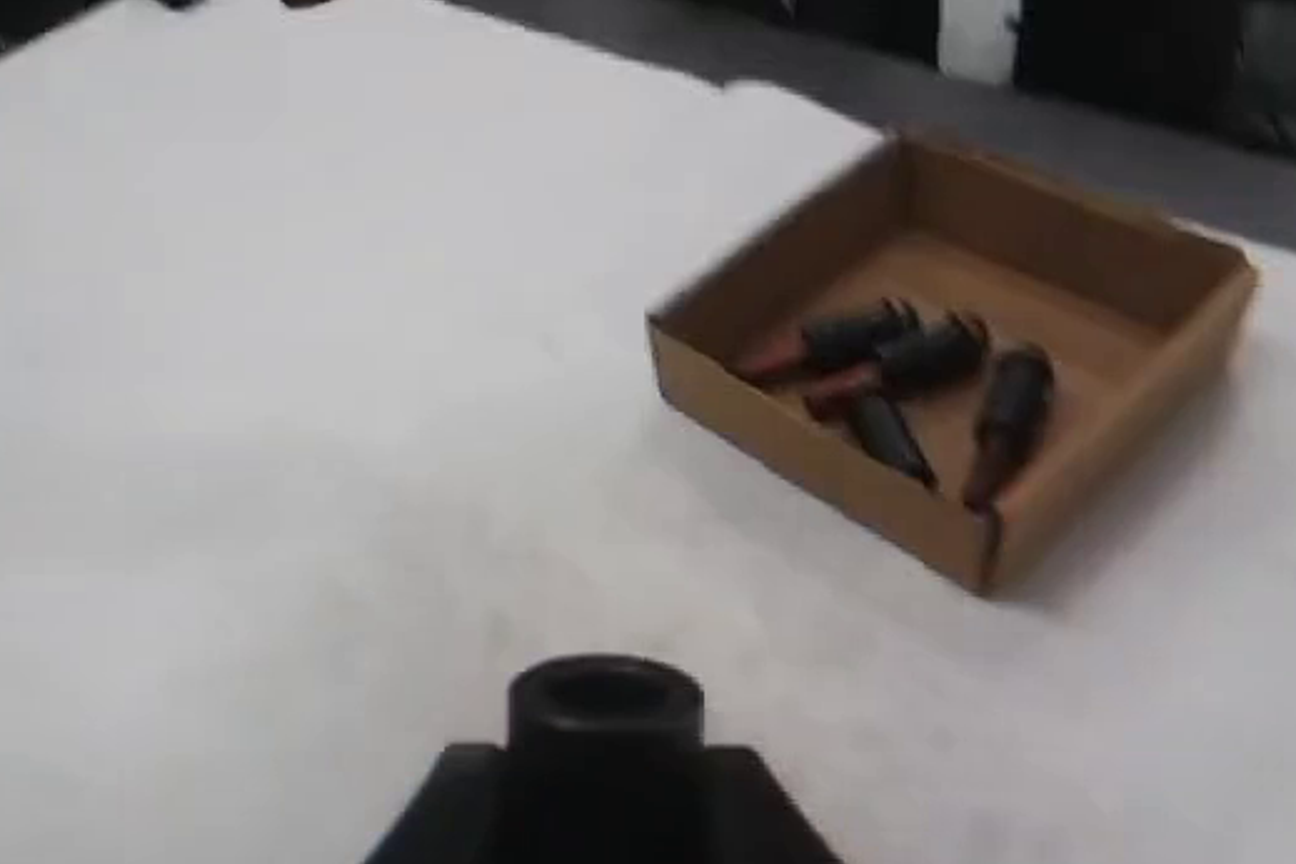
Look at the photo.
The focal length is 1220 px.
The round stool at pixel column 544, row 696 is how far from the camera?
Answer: not in this picture
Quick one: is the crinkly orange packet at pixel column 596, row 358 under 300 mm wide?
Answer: no crinkly orange packet visible
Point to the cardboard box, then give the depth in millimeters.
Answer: column 817, row 460, 416 mm
